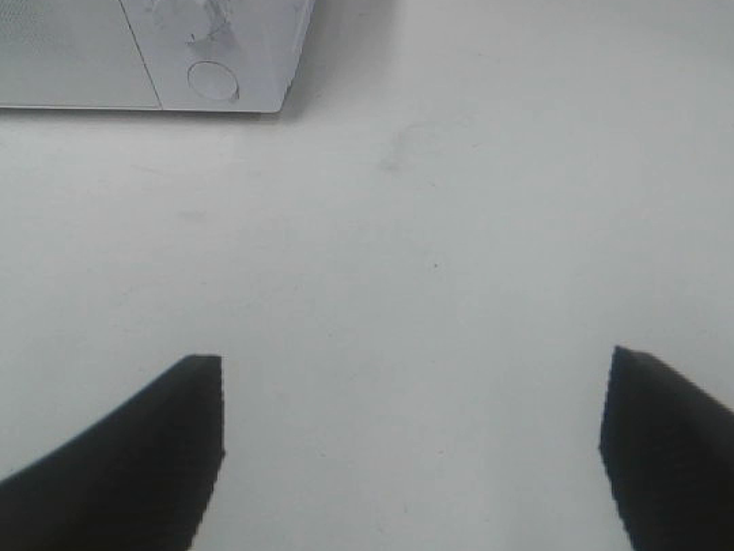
<question>What is the current distance between the fingertips and the microwave near (x=184, y=21)? Roughly is fine. Spell it out.</question>
<answer>fifteen inches</answer>
